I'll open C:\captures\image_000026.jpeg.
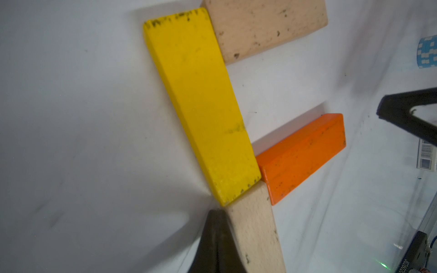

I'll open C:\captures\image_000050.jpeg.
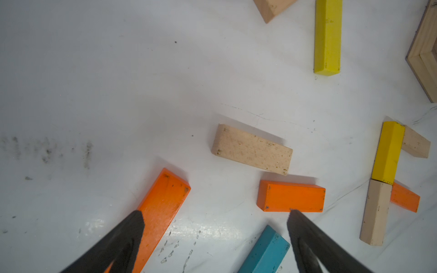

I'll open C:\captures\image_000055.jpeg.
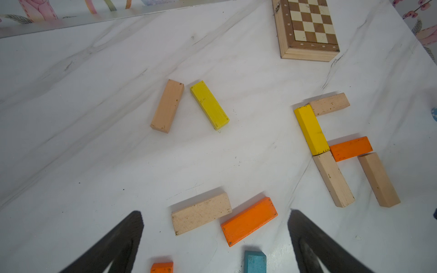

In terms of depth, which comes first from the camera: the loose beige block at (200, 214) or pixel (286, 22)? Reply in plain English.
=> I'd say the loose beige block at (200, 214).
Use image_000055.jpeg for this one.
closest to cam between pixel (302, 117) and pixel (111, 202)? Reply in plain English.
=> Should be pixel (111, 202).
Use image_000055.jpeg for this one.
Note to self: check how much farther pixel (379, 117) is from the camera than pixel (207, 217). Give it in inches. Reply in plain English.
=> Close to 4.1 in.
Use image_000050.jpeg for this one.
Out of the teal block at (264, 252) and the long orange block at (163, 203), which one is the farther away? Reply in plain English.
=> Probably the teal block.
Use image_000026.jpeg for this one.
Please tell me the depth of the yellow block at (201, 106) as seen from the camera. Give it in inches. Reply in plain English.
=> That's 2.8 in.
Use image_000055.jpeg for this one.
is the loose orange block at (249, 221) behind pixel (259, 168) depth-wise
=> Nope
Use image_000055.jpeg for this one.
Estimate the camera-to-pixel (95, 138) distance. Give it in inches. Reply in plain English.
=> Close to 9.9 in.
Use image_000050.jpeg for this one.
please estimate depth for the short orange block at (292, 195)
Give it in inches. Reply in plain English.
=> 6.8 in, roughly.
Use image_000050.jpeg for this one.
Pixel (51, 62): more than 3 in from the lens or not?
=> Yep
